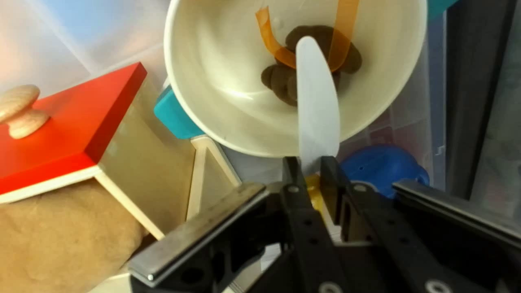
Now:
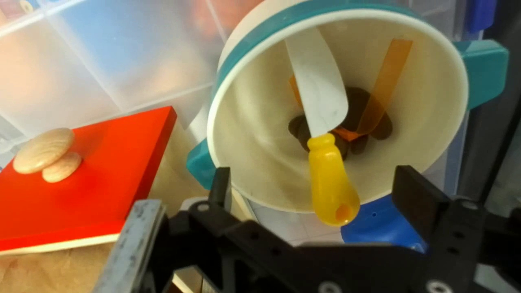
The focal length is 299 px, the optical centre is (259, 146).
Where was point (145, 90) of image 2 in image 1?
[113, 49]
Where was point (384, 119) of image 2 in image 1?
[352, 50]
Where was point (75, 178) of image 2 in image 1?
[41, 134]
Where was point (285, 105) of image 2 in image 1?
[256, 58]
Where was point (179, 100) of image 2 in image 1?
[147, 56]
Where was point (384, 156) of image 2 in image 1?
[358, 92]
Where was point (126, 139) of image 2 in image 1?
[94, 94]
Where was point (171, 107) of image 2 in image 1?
[139, 63]
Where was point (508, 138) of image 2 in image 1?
[492, 85]
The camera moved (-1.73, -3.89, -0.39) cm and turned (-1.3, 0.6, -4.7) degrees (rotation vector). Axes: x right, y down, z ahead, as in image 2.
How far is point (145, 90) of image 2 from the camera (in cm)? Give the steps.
In image 1: (113, 49)
Lens distortion: small
Corrected for the turn = (113, 49) rotated by (1.3, -0.6, 4.7) degrees = (117, 29)
Shift in y = 29 - 90 = -61 px
Pixels from centre = 29 - 146 = -117 px
Depth = (focal length * move down - pixels from centre * move ahead) / shift = (299 * (-3.89) - (-117) * (-0.39)) / (-61) = (-1163.11 - 45.63) / (-61) = -1208.74 / (-61) = 19.8 cm
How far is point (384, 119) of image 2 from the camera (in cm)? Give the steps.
In image 1: (352, 50)
Lens distortion: small
Corrected for the turn = (352, 50) rotated by (1.3, -0.6, 4.7) degrees = (357, 51)
Shift in y = 51 - 119 = -68 px
Pixels from centre = 51 - 146 = -95 px
Depth = (focal length * move down - pixels from centre * move ahead) / shift = (299 * (-3.89) - (-95) * (-0.39)) / (-68) = (-1163.11 - 37.05) / (-68) = -1200.16 / (-68) = 17.6 cm
